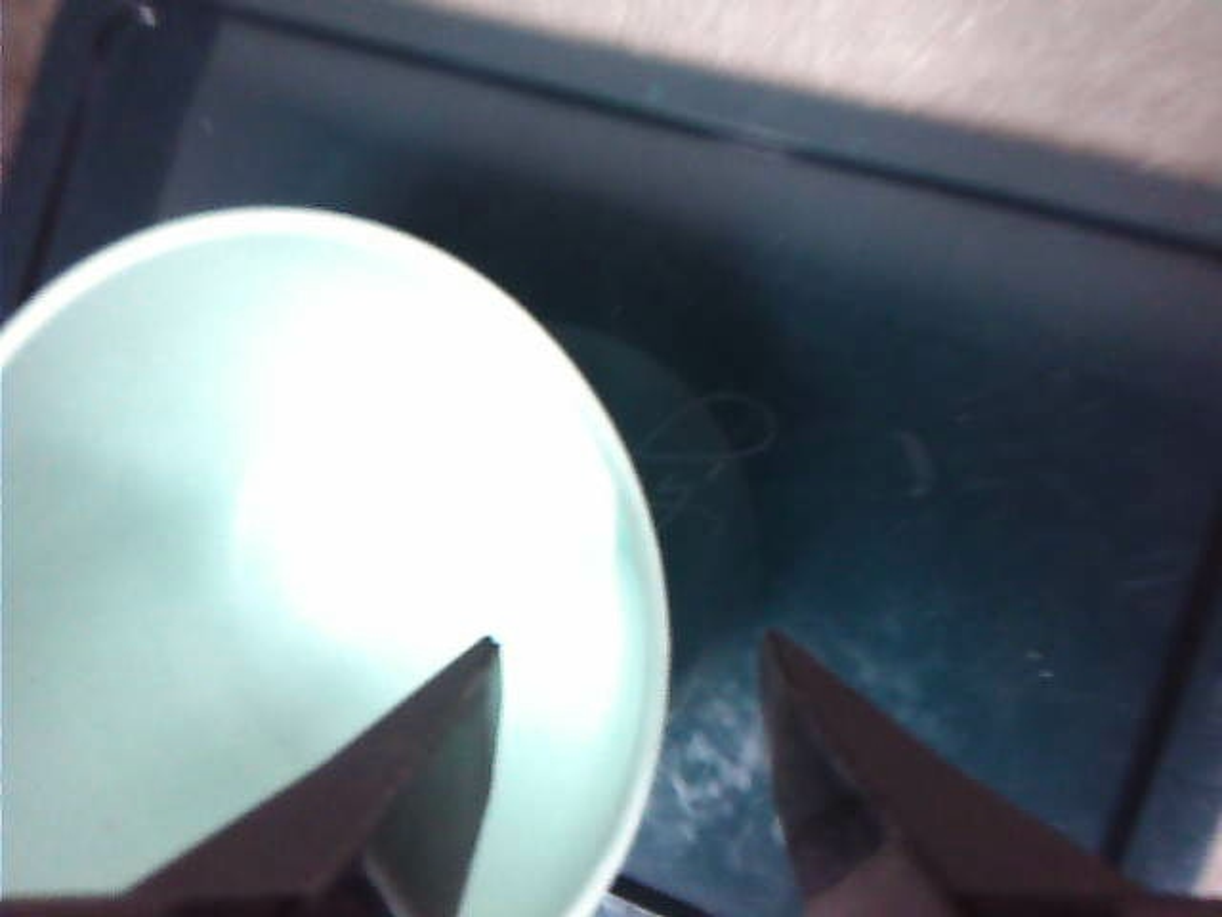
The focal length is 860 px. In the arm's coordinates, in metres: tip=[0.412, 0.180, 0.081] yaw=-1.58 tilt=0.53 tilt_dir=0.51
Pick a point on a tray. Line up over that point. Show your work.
Tray: pixel (917, 440)
Going straight down, the gripper lands at: (633, 662)
Offset right in the picture: about 0.041 m
Offset up in the picture: about 0.036 m
Picture right, in the arm's axes = (cos(yaw), sin(yaw)) = (cos(-1.58), sin(-1.58)) = (-0.009, -1.000)
Picture up, in the arm's axes = (-sin(yaw), cos(yaw)) = (1.000, -0.009)
Move = offset right * picture right + offset up * picture up = 0.041 * (-0.009, -1.000) + 0.036 * (1.000, -0.009) = (0.036, -0.041) m
Target = tip + move = (0.412, 0.180) + (0.036, -0.041) = (0.448, 0.139) m
Length of the move = sqrt(0.036^2 + (-0.041)^2) = 0.055 m
Lined up already (within 0.02 m)? 0.055 >= 0.02, so no
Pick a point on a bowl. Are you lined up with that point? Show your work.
Bowl: pixel (289, 575)
Going straight down, the gripper lands at: (633, 662)
Offset right in the picture: about -0.081 m
Offset up in the picture: about 0.008 m
Picture right, in the arm's axes = (cos(yaw), sin(yaw)) = (cos(-1.58), sin(-1.58)) = (-0.009, -1.000)
Picture up, in the arm's axes = (-sin(yaw), cos(yaw)) = (1.000, -0.009)
Move = offset right * picture right + offset up * picture up = -0.081 * (-0.009, -1.000) + 0.008 * (1.000, -0.009) = (0.009, 0.081) m
Target = tip + move = (0.412, 0.180) + (0.009, 0.081) = (0.421, 0.261) m
Length of the move = sqrt(0.009^2 + 0.081^2) = 0.081 m
Lined up (within 0.02 m)? 0.081 >= 0.02, so no
